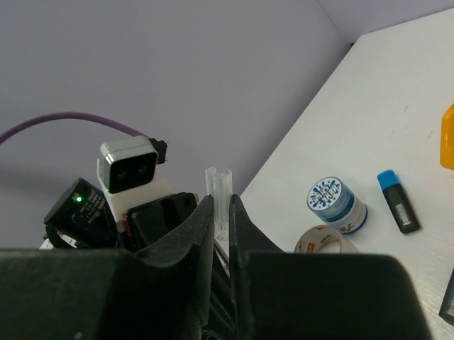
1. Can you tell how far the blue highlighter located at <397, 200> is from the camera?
Estimated at 38.6 cm.
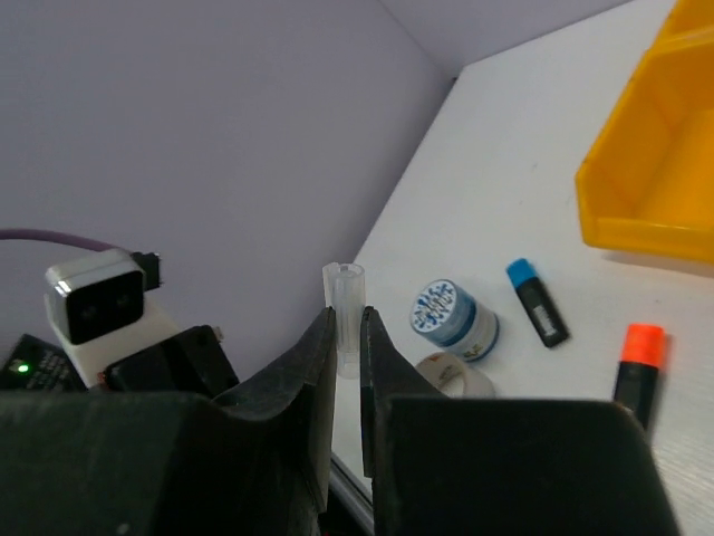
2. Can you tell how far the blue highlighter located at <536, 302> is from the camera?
Estimated at 42.0 cm.
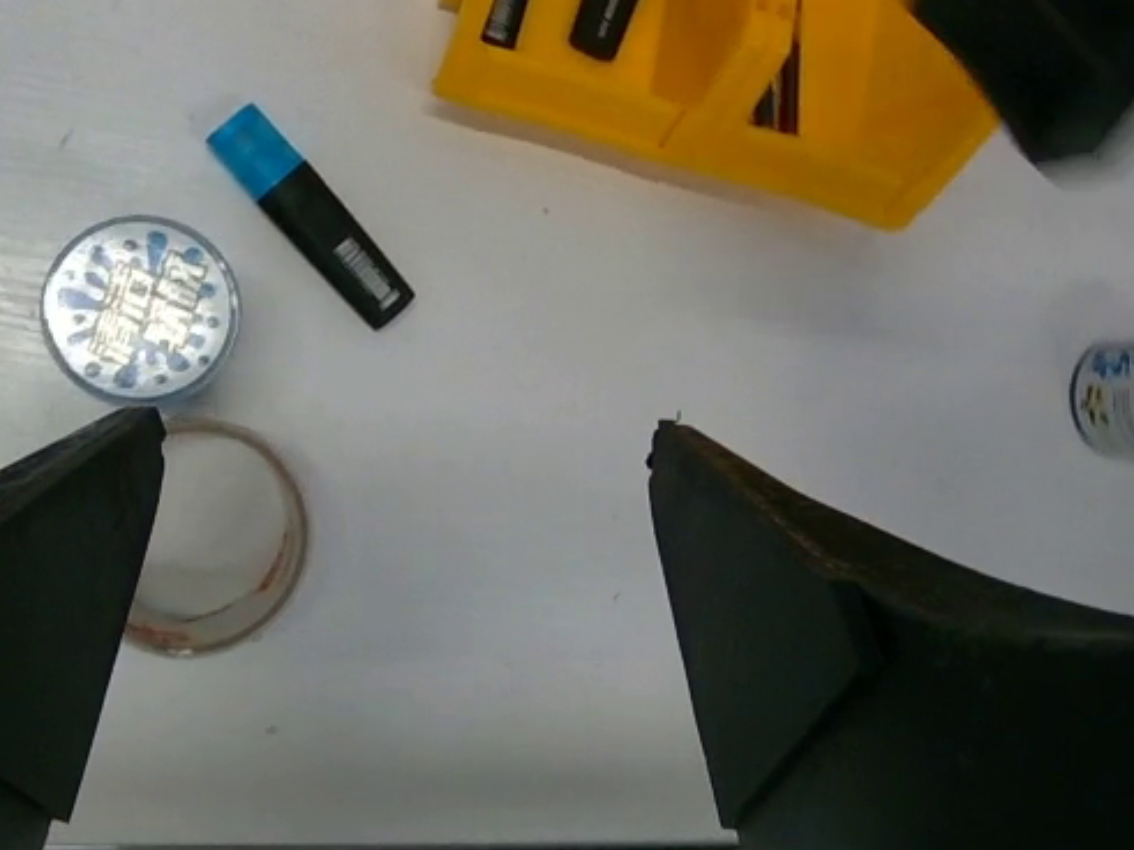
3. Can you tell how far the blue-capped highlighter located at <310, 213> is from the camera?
Estimated at 36.7 cm.
